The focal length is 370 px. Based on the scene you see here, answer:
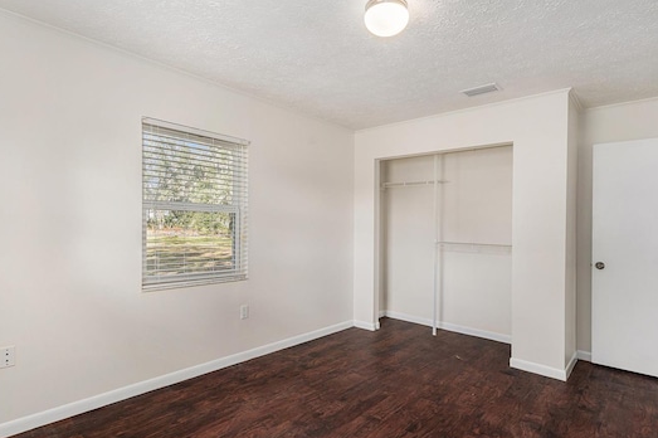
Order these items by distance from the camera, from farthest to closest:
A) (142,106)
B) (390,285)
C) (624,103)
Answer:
(390,285), (624,103), (142,106)

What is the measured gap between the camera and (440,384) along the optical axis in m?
3.11

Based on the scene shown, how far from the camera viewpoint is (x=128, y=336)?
276 cm

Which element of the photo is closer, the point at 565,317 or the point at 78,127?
the point at 78,127

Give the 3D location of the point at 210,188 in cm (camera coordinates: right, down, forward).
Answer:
(-105, -27, 334)

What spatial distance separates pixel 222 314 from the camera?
11.1 feet

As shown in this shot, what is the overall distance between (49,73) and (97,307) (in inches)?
62.2

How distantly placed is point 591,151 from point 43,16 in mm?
4626

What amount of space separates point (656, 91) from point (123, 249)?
4.57 meters

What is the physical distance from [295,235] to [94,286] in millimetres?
1964

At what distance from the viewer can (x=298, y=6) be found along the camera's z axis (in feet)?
6.97

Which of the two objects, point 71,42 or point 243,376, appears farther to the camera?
point 243,376

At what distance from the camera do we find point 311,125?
4275 millimetres

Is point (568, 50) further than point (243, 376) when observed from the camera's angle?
No

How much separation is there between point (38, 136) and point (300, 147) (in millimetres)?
2348

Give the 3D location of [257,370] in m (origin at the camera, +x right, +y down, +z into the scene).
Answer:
(-0.65, 1.36, 3.34)

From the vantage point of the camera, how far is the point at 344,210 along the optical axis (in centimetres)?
472

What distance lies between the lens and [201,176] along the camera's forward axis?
3.28 metres

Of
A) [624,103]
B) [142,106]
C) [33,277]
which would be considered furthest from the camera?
[624,103]

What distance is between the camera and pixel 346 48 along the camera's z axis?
2.61 metres

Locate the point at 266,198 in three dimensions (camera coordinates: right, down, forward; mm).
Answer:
(-634, -208, 3774)

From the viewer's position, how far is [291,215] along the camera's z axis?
159 inches

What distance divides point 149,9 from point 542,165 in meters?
3.29
